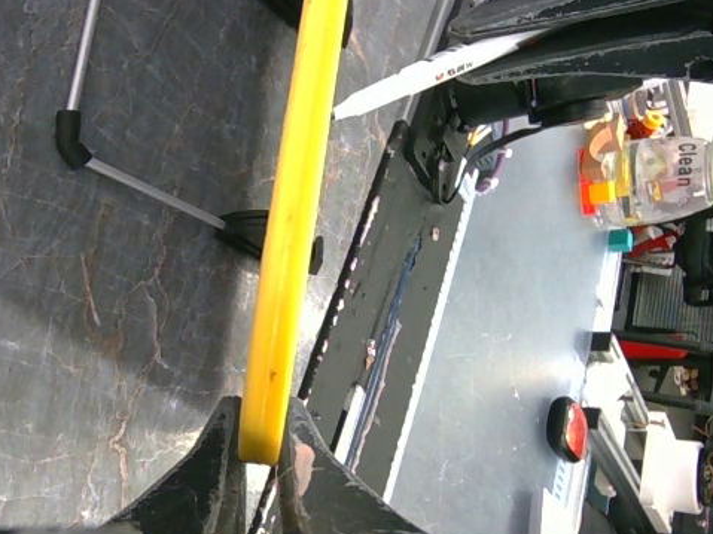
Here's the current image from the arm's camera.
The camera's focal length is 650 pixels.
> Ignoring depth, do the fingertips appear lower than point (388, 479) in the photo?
no
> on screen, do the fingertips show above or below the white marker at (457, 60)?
below
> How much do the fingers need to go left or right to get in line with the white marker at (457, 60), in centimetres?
right: 7.1 cm
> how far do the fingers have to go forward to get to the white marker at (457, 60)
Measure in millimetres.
approx. 141 mm
